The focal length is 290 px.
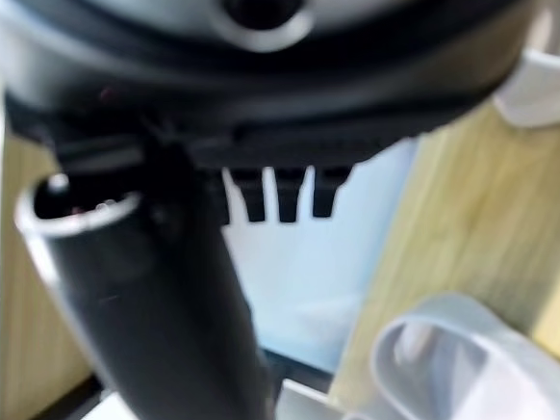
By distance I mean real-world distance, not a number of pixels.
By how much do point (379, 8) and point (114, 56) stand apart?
0.041m

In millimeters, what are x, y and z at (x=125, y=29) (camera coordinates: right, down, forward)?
(-21, -25, 42)

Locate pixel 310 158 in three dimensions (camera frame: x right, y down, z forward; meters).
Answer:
(0.007, -0.012, 0.067)

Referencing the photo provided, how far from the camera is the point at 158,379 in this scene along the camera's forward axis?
63 mm

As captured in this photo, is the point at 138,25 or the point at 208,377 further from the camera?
the point at 208,377

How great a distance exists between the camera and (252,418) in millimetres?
82

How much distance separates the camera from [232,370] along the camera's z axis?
0.071 meters

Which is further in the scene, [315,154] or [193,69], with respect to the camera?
[315,154]

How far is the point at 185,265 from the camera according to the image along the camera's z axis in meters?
0.056

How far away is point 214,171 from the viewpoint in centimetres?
9.6

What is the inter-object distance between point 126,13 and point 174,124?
17 mm

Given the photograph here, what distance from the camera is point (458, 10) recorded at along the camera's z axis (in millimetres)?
46

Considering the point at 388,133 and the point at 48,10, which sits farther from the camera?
the point at 388,133

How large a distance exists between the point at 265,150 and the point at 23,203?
0.150ft

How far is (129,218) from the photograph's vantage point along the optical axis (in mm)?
49

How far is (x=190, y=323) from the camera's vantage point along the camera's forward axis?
0.195 feet

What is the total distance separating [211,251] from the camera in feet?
0.200

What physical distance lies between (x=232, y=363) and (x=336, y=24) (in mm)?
75

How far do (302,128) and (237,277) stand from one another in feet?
0.125

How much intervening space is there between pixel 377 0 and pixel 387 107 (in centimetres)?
1.7

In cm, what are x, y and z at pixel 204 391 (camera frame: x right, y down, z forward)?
(-1.8, 4.4, 6.9)
